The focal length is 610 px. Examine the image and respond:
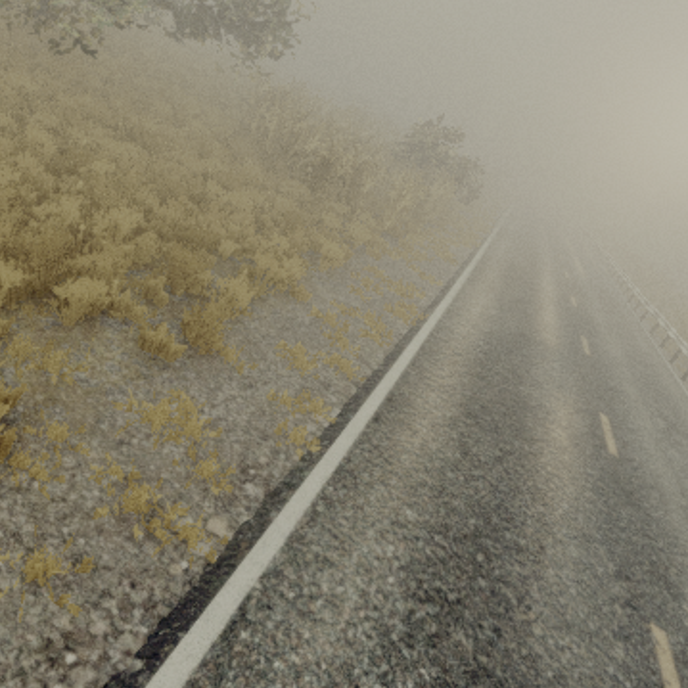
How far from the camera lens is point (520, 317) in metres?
16.0

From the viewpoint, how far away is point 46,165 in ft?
30.1

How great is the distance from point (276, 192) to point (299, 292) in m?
6.46

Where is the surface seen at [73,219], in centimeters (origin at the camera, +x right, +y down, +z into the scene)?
(-359, -168, 786)

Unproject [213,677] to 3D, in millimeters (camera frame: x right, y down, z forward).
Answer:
(-791, 1946, 4064)

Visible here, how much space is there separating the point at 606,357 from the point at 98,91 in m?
15.0

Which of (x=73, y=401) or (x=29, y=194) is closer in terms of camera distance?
(x=73, y=401)

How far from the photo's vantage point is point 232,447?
6.15m

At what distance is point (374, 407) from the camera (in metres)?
7.99

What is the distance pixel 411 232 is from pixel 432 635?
14.9m

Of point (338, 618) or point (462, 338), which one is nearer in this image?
point (338, 618)

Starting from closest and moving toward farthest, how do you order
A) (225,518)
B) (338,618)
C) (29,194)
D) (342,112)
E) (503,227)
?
1. (338,618)
2. (225,518)
3. (29,194)
4. (342,112)
5. (503,227)

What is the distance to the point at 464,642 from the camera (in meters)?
5.36

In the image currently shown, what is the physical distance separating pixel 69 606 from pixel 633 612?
222 inches

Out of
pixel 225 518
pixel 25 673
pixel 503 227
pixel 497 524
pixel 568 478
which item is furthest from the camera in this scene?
pixel 503 227

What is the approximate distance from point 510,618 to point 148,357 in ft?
13.8

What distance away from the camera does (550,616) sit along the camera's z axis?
6211mm

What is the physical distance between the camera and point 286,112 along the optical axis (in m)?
17.9

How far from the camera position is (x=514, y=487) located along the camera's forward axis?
26.1 feet

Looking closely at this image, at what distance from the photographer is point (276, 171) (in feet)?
53.9

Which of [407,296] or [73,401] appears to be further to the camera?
[407,296]

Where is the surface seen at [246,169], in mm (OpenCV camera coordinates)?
(-2191, -3941, 13205)

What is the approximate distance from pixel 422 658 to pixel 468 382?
5708 millimetres
